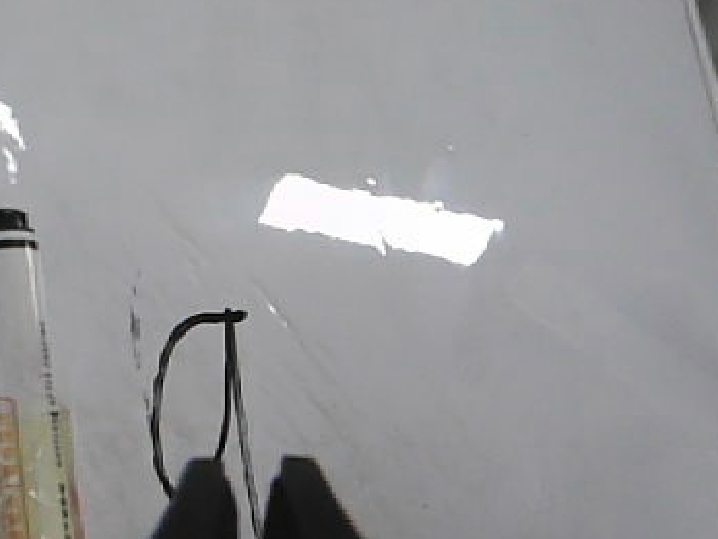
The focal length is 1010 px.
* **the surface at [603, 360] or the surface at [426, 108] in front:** surface at [426, 108]
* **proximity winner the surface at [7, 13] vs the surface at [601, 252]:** surface at [7, 13]
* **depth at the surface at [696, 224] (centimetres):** 62
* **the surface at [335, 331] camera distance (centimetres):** 32
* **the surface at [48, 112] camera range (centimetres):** 25
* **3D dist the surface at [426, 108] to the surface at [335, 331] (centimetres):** 12
